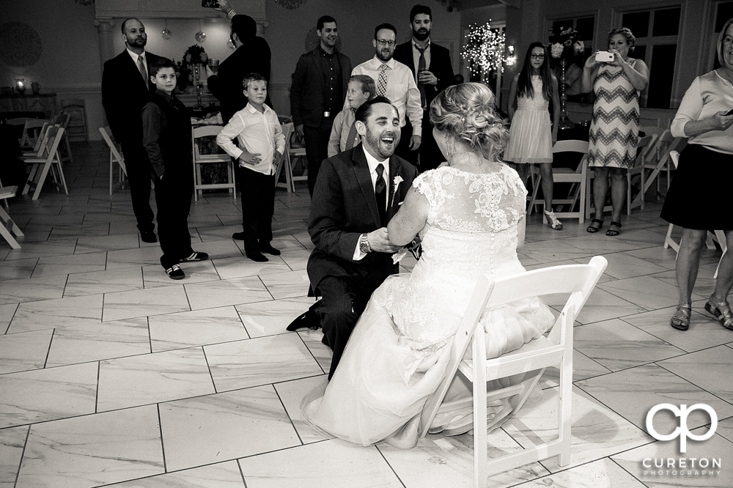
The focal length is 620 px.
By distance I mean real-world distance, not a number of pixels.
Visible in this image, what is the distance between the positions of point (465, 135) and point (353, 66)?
12.6 m

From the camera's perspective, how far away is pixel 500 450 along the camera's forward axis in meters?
2.34

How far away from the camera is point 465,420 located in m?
2.42

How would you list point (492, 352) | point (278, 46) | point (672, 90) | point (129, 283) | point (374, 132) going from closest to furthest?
point (492, 352), point (374, 132), point (129, 283), point (672, 90), point (278, 46)

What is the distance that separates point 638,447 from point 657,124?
6.98 metres

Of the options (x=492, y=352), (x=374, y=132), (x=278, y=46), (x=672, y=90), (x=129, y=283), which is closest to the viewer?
(x=492, y=352)

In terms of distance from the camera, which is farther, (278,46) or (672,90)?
(278,46)

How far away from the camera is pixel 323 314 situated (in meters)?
2.68

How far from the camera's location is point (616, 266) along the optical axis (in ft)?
15.0

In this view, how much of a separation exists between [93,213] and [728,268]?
5629 mm

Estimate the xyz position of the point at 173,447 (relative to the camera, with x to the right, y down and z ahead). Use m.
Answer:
(-0.73, 0.77, 2.33)

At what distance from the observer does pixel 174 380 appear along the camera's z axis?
2.86m

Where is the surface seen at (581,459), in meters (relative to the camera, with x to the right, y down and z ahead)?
(0.79, 0.79, 2.28)

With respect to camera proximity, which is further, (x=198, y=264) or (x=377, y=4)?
(x=377, y=4)

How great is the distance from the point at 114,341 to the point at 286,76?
452 inches

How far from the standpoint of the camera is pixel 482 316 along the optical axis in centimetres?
209

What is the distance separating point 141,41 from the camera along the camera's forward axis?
4.77 metres

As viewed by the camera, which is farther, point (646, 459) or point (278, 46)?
point (278, 46)

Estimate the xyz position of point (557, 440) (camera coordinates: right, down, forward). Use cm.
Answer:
(68, 70, 222)

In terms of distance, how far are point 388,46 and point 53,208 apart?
4.10m

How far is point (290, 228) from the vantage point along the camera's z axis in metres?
5.70

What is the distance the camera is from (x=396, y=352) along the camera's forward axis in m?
2.19

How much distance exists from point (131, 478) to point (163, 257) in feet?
7.97
